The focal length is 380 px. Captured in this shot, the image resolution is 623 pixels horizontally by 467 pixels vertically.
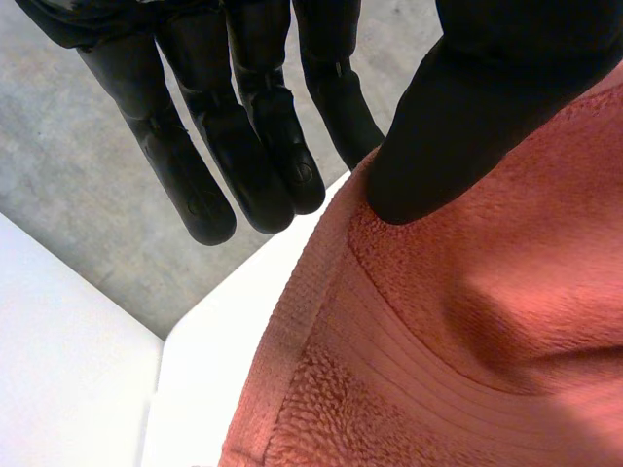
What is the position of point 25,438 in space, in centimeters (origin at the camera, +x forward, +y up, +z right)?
(32.8, -17.4, -24.8)

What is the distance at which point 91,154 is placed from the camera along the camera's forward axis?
22.10 inches

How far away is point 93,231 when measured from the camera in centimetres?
59.2

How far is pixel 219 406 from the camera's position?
386mm

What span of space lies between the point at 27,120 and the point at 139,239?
0.223 m

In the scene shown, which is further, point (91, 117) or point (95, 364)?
point (91, 117)

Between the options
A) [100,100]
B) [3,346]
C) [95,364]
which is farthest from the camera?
[100,100]

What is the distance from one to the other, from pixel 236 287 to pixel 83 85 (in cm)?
36.4

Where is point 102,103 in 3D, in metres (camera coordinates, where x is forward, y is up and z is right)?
(0.548, 0.193, -0.303)

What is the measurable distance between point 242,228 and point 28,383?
364 millimetres

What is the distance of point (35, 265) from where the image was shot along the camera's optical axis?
0.515 meters

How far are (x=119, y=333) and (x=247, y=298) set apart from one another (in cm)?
20.1

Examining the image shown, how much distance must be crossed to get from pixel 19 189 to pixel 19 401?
33.7 cm

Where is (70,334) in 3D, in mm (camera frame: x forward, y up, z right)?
(469, -121, -300)

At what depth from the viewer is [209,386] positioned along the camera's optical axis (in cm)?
42.6

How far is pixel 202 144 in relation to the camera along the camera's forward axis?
60.1 cm

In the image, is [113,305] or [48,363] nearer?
[48,363]

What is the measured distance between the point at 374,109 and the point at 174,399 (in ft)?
1.772

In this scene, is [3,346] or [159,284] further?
[159,284]

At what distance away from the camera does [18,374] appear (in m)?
0.368

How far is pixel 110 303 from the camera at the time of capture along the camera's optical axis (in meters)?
0.603

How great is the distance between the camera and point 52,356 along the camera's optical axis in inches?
16.50

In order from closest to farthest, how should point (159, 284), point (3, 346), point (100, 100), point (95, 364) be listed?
point (3, 346) → point (95, 364) → point (100, 100) → point (159, 284)
